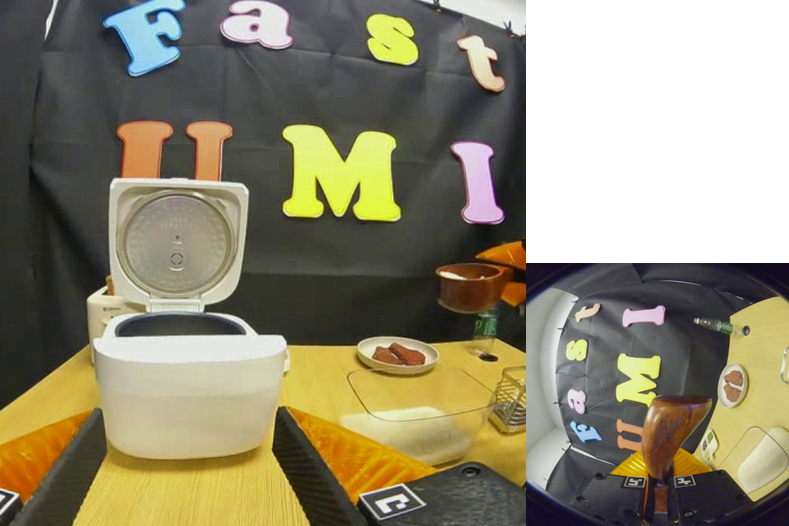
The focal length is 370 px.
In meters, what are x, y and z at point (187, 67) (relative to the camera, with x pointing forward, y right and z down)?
(0.849, -0.186, -0.614)

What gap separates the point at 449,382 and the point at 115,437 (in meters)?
0.590

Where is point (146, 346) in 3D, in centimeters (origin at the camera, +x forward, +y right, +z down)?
(33.1, -11.1, 9.3)

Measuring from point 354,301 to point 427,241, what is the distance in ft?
0.924

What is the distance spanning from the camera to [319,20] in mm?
867

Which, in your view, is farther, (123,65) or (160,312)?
(123,65)

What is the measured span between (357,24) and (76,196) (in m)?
1.028

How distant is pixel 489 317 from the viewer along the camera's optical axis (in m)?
0.719

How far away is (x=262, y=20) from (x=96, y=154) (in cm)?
67.0

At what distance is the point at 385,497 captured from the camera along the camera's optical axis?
71 mm

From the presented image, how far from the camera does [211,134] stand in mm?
877

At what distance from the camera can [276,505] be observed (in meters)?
0.290

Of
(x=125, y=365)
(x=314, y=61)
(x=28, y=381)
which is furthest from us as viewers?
(x=314, y=61)

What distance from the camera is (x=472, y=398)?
526mm

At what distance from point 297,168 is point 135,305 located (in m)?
0.574

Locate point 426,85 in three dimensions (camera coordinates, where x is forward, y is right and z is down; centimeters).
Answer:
(89.8, 52.3, -59.6)

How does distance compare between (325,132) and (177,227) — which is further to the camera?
(325,132)

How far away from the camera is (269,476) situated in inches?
13.54

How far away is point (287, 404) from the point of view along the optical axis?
0.537 meters

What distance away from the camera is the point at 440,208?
93.3 centimetres

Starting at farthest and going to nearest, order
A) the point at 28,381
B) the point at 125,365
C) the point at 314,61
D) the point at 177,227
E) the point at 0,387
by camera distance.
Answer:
the point at 314,61 → the point at 28,381 → the point at 0,387 → the point at 177,227 → the point at 125,365

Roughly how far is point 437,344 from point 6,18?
1.506 meters
